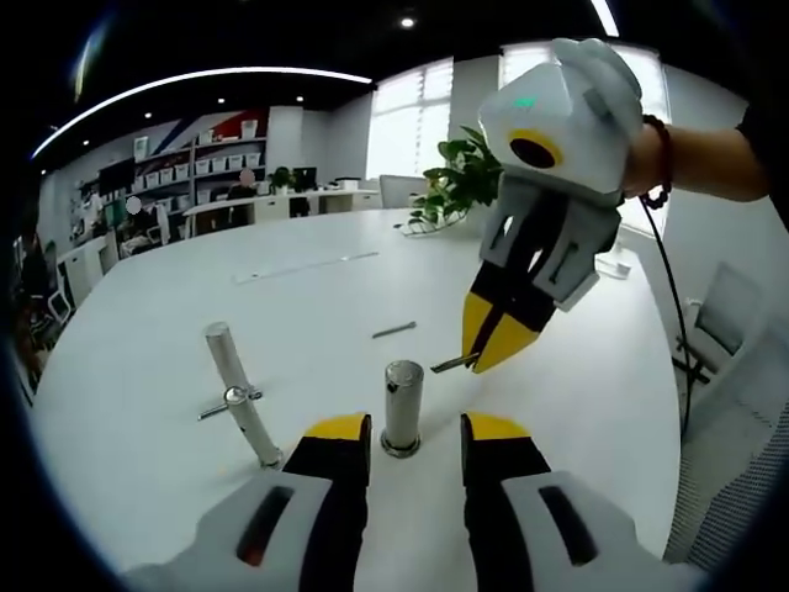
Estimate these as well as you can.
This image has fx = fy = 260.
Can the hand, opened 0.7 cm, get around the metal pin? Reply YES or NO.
NO

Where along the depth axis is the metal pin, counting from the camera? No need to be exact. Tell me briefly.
It's about 12 cm away.

